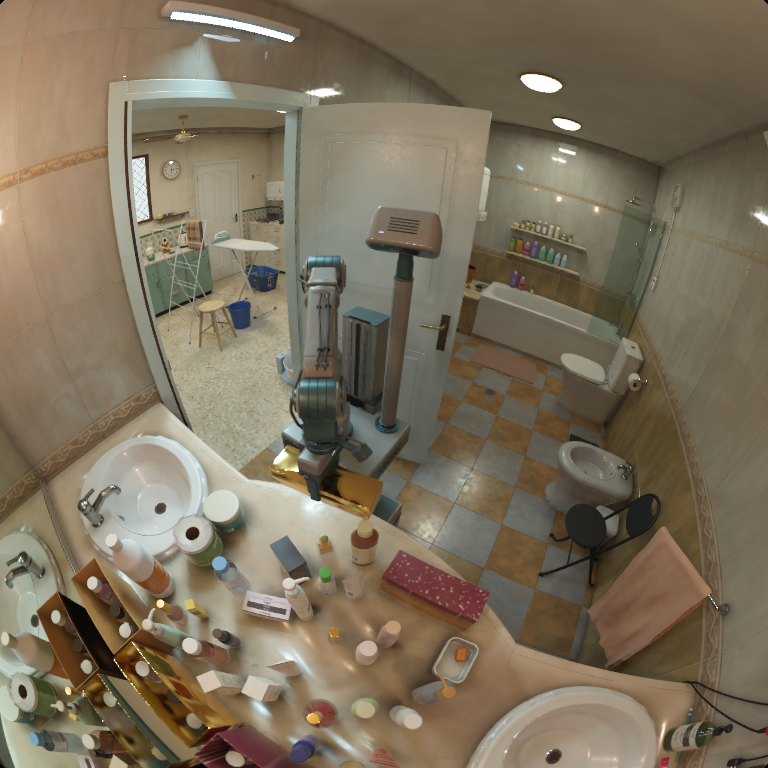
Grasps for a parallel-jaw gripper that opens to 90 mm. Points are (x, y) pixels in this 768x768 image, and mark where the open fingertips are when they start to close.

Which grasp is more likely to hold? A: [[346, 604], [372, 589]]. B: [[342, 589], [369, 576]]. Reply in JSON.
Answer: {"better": "B", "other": "misses"}

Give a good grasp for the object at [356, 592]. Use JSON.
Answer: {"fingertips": [[339, 589], [369, 571]]}

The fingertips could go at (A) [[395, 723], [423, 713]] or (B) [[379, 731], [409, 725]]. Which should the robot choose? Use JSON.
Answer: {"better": "A", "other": "finger_hits_object"}

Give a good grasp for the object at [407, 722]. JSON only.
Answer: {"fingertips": [[401, 730], [418, 709]]}

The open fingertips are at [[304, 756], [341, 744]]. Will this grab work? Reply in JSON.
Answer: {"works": false, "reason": "finger_hits_object"}

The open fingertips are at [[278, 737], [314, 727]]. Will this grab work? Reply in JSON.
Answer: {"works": false, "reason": "misses"}

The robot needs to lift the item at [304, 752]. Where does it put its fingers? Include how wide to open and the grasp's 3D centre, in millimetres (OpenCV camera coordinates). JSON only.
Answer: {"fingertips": [[291, 743], [315, 758]], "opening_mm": 50, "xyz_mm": [-140, 637, 289]}

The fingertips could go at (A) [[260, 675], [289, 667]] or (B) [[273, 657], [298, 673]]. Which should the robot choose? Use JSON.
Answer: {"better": "B", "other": "finger_hits_object"}

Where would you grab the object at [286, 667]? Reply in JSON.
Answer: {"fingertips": [[270, 671], [299, 663]]}

